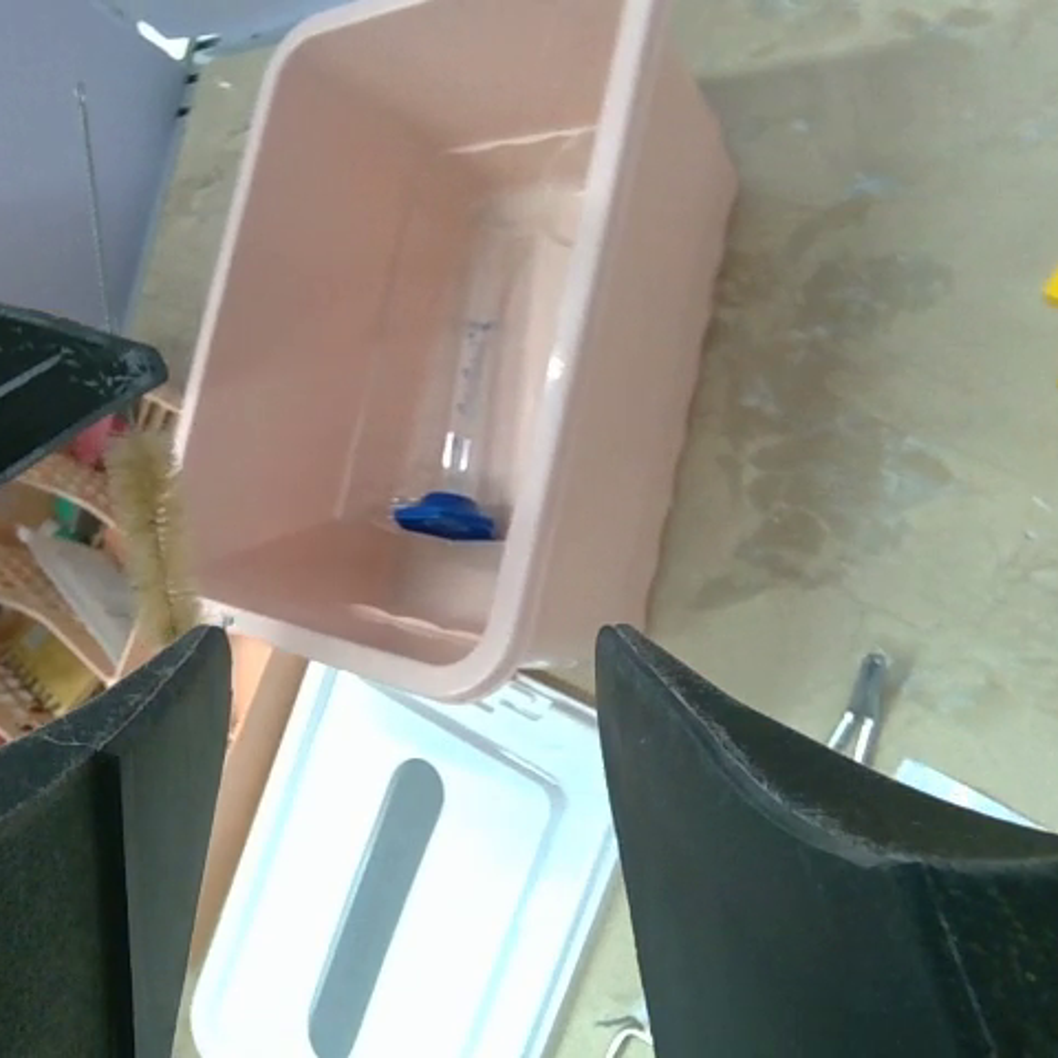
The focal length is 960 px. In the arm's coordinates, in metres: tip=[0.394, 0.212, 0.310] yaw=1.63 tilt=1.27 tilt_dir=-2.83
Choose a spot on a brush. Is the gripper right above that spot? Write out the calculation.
Brush: pixel (139, 457)
Going straight down, the gripper lands at: (894, 748)
Gap right in the image ≈ -0.158 m
Gap up in the image ≈ 0.087 m
Image right, in the arm's axes = (cos(yaw), sin(yaw)) = (cos(1.63), sin(1.63)) = (-0.059, 0.998)
Image up, in the arm's axes = (-sin(yaw), cos(yaw)) = (-0.998, -0.059)
Move = gap right · image right + gap up · image up = -0.158 · (-0.059, 0.998) + 0.087 · (-0.998, -0.059) = (-0.078, -0.163) m
Goal = tip + move = (0.394, 0.212) + (-0.078, -0.163) = (0.316, 0.049) m
Length of the move = √((-0.078)² + (-0.163)²) = 0.181 m
Lined up (within 0.02 m)? 0.181 ≥ 0.02, so no
